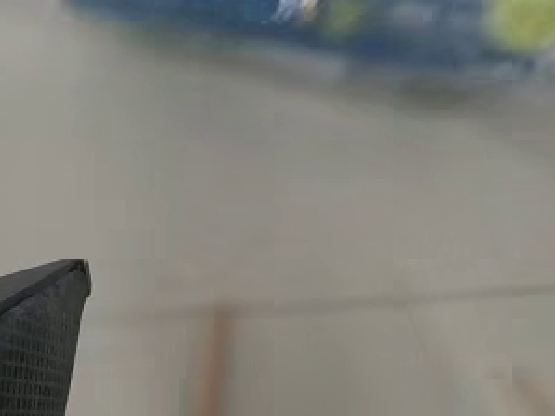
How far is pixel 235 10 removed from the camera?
37.7 cm

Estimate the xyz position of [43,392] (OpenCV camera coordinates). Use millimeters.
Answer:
(-27, 21, 83)

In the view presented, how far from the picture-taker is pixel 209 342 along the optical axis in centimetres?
29.1

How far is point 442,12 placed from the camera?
355mm

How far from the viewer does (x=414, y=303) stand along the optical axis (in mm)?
316

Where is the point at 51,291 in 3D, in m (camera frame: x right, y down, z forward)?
(-0.027, 0.010, 0.088)

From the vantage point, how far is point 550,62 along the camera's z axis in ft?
1.185

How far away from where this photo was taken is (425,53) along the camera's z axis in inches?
14.41

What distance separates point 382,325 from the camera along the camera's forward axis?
12.02 inches

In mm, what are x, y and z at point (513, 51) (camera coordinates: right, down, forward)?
(112, -74, 354)

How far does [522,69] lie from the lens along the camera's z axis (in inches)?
14.08

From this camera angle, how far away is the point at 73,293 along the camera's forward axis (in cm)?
9.7
